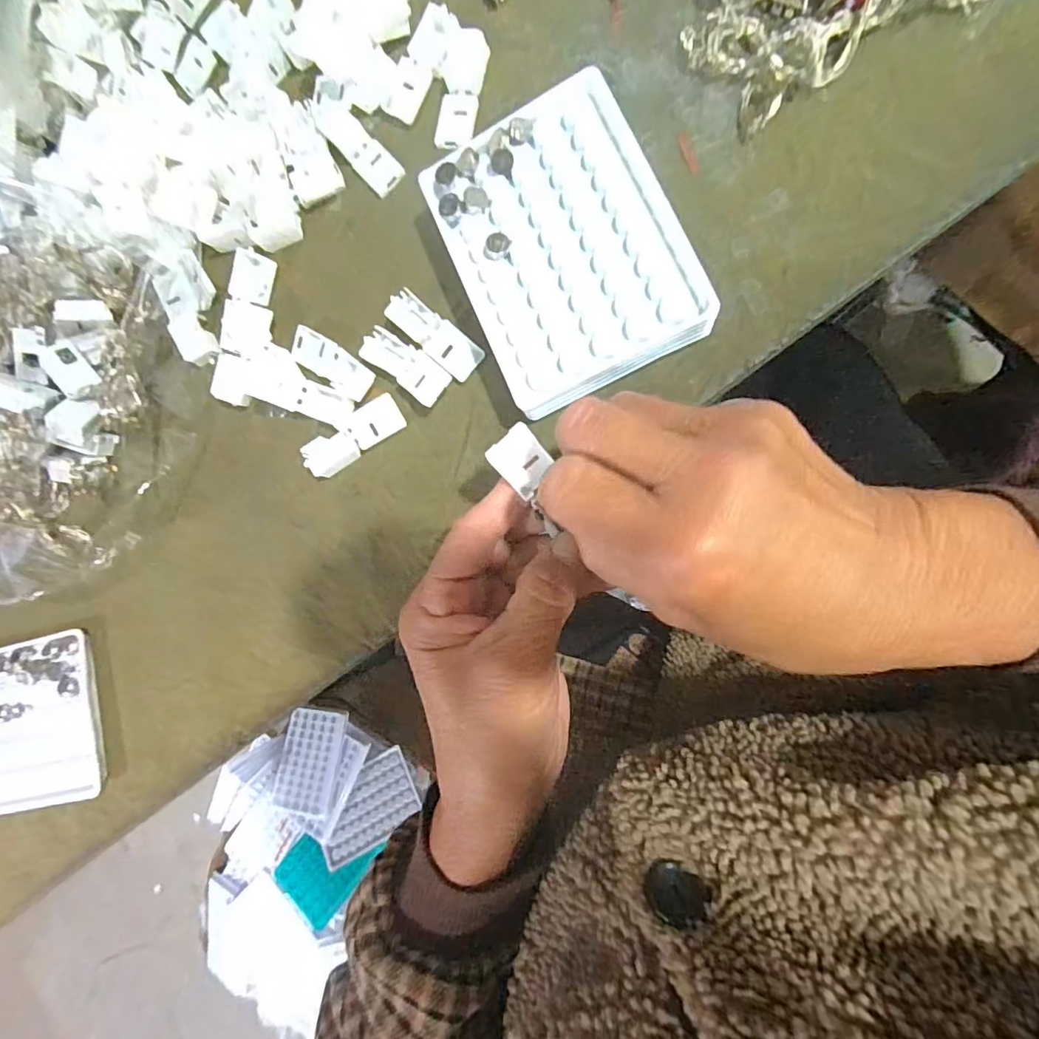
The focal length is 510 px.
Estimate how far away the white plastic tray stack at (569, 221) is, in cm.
24.3
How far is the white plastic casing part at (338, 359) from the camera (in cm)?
28.1
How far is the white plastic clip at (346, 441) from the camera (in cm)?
27.2
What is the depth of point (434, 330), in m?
0.263
